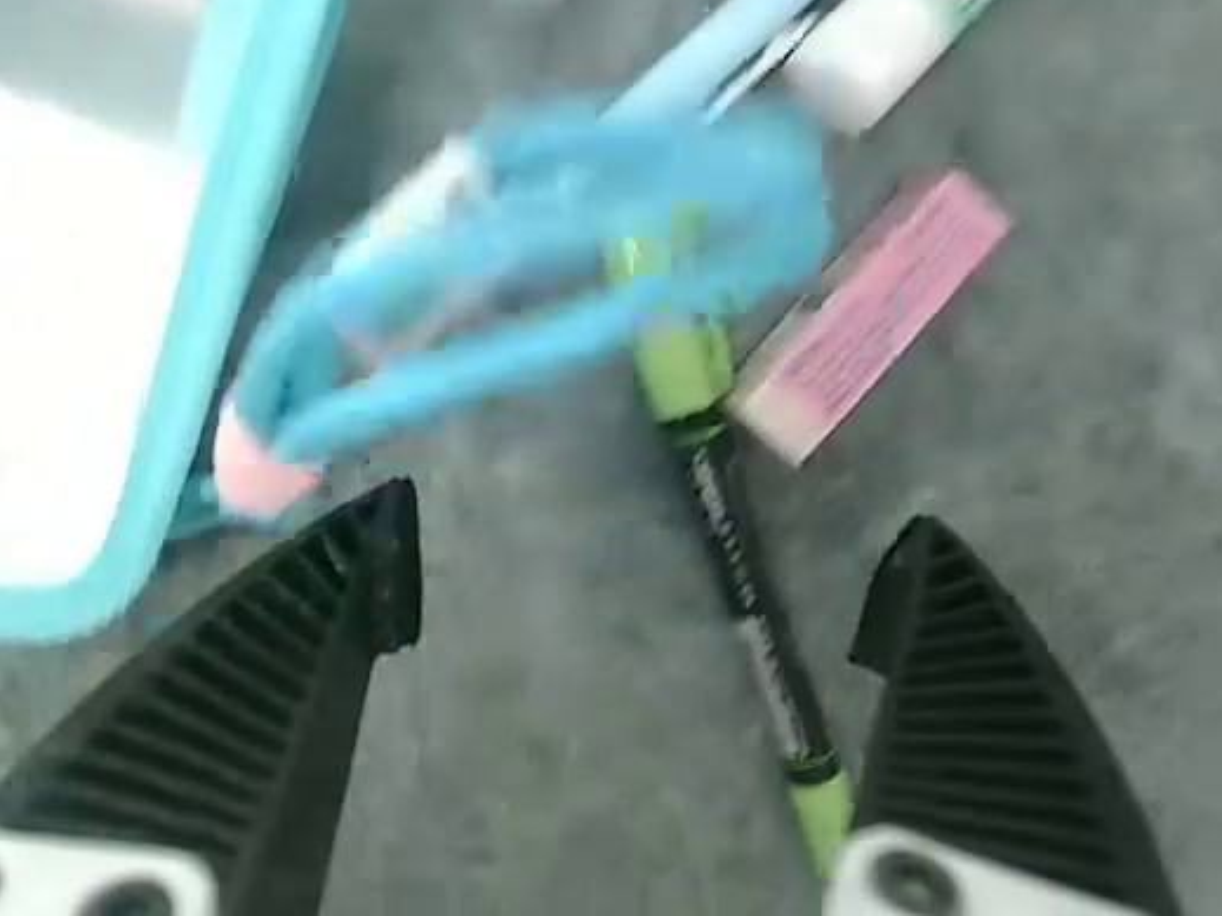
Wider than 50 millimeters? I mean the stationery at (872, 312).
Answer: no
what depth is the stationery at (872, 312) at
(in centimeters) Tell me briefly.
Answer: The stationery at (872, 312) appears at a camera distance of 18.6 centimeters.
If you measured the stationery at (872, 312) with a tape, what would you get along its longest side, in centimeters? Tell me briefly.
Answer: Measured end to end, the stationery at (872, 312) is approximately 6.0 centimeters.
